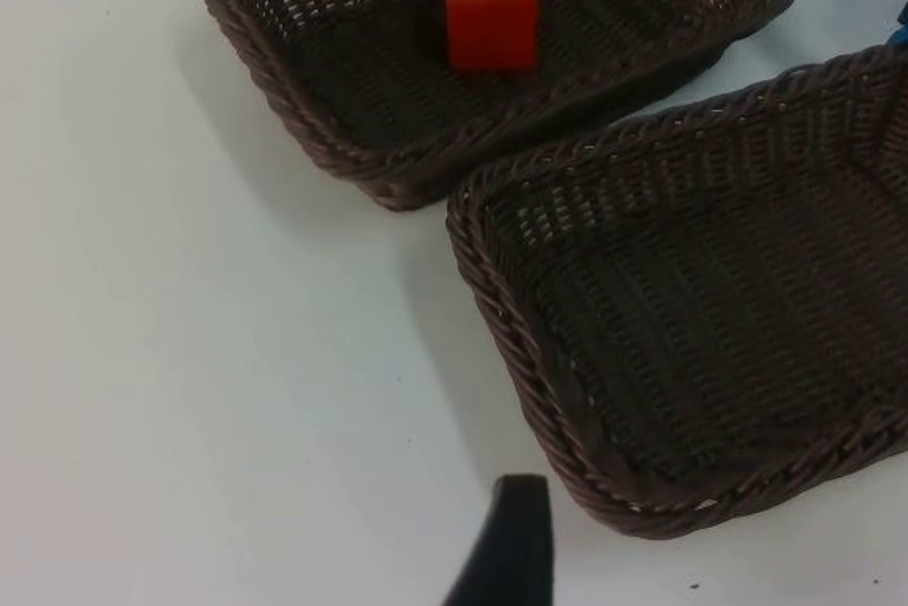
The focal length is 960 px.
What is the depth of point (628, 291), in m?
0.47
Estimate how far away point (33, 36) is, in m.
0.59
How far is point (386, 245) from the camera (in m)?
0.51
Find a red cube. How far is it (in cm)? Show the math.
Pixel: (491, 2)
Endpoints: (446, 6), (537, 6)
Size in the image = 537 − 446 = 91 px
True size ≈ 4.8 cm
Distance = focal length × true size / size in the image = 960 × 4.8 / 91 = 50.6 cm
